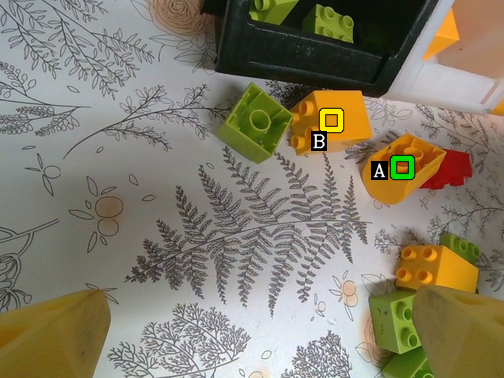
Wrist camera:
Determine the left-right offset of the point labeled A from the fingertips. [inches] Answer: Maybe 3.8 inches to the right.
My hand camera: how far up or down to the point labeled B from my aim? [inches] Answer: Around 1.2 inches up, I think.
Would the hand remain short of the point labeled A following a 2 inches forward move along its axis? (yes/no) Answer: yes
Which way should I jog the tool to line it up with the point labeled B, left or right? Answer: Right, I think.
